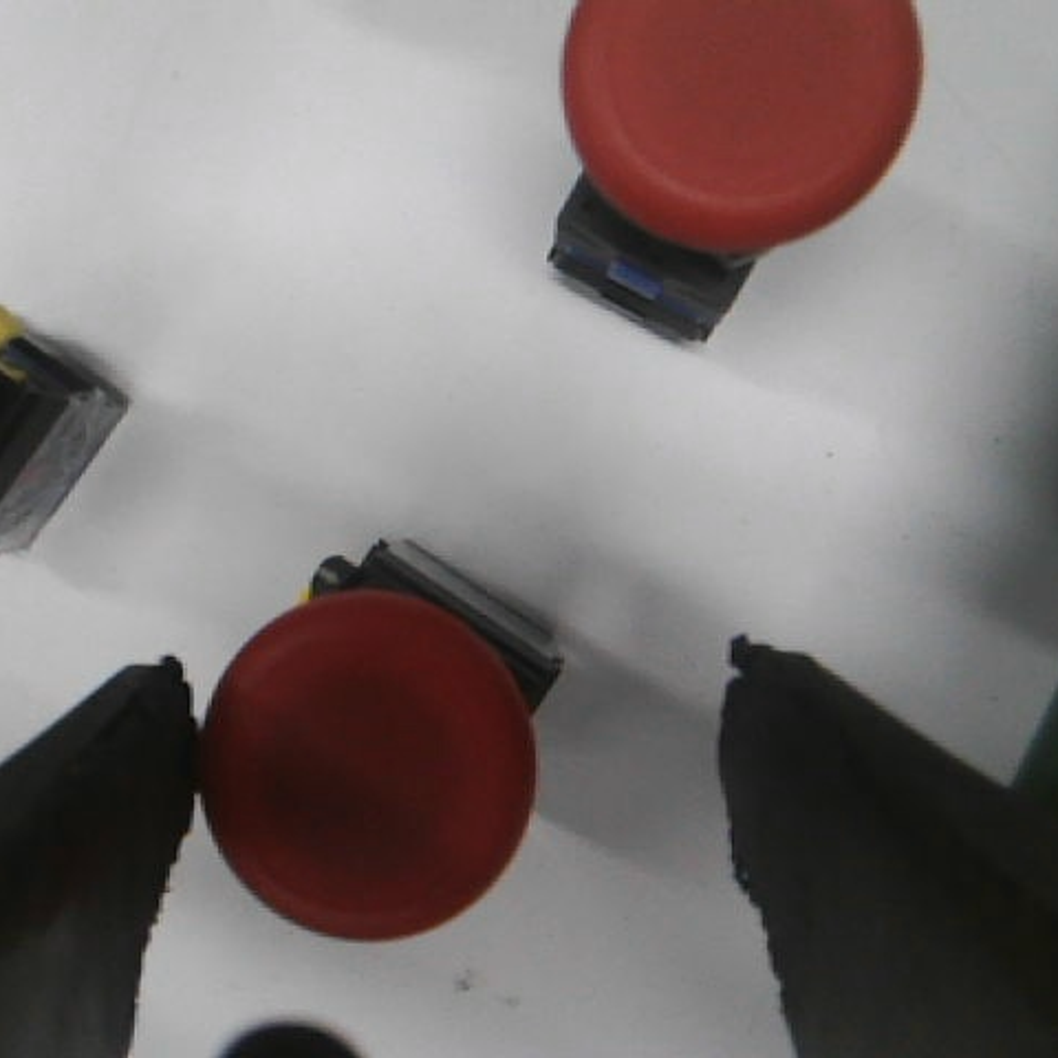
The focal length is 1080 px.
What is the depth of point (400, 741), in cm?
12.1
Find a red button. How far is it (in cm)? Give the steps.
Location: (366, 732)
Edges: (368, 591), (368, 937)
Size in pixels = 937 - 591 = 346 px
Real size ≈ 3.8 cm
Depth = focal length · real size / size in pixels = 1080 · 3.8 / 346 = 11.9 cm
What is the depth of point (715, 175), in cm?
11.7
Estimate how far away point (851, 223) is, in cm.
18.9
